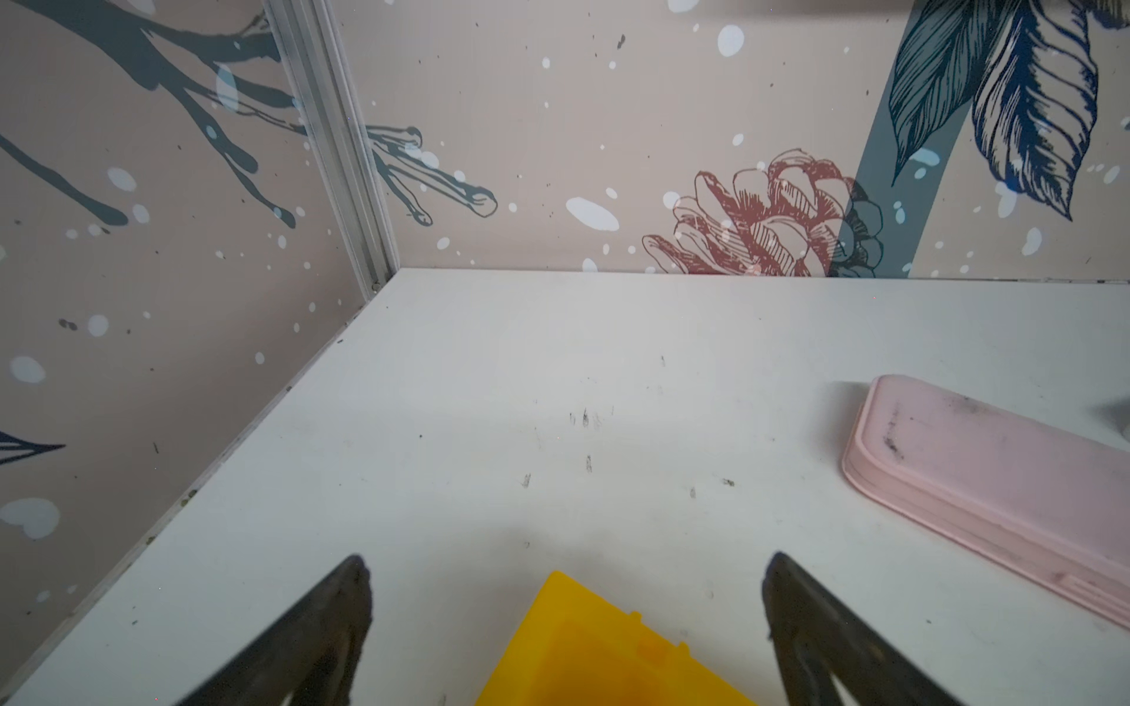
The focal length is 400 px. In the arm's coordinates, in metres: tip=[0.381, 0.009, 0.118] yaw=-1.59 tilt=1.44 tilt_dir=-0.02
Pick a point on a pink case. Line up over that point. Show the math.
Pink case: pixel (1022, 489)
Where the gripper would land: (561, 636)
Offset right in the image ≈ 0.227 m
Offset up in the image ≈ 0.071 m
Image right, in the arm's axes = (cos(yaw), sin(yaw)) = (cos(-1.59), sin(-1.59)) = (-0.019, -1.000)
Image up, in the arm's axes = (-sin(yaw), cos(yaw)) = (1.000, -0.019)
Move = offset right × image right + offset up × image up = 0.227 × (-0.019, -1.000) + 0.071 × (1.000, -0.019) = (0.067, -0.228) m
Target = tip + move = (0.381, 0.009) + (0.067, -0.228) = (0.448, -0.219) m
Length of the move = √(0.067² + (-0.228)²) = 0.238 m
Lined up to begin with (within 0.02 m)? 0.238 ≥ 0.02, so no
